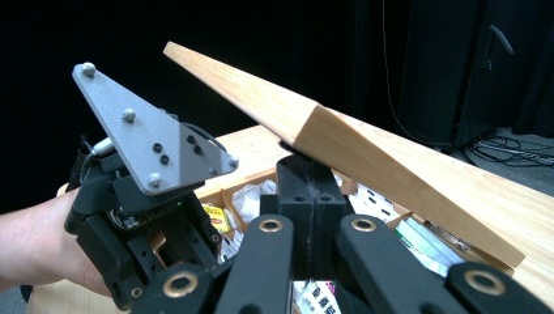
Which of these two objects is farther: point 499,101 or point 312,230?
point 499,101

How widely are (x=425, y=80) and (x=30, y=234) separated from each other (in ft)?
6.022

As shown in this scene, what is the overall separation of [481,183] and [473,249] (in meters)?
0.229

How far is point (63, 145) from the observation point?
36.78 inches

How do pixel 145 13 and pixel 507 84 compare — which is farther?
pixel 507 84

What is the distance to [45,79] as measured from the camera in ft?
2.750

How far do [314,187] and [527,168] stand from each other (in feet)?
6.867

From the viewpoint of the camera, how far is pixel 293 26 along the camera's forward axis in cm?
121.5

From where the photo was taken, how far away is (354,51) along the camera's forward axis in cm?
141.0

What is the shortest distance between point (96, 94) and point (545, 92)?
7.978 feet

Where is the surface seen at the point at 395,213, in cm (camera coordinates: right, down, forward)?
(11.5, 5.4, 27.2)

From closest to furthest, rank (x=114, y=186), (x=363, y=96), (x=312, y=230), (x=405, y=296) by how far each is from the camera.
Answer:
1. (x=405, y=296)
2. (x=312, y=230)
3. (x=114, y=186)
4. (x=363, y=96)

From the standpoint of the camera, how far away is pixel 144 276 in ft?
0.524

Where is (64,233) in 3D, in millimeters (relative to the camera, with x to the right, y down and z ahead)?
(-130, 46, 172)

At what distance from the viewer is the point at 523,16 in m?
1.484

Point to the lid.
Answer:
(392, 162)

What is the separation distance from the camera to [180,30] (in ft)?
3.243

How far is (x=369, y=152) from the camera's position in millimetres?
87
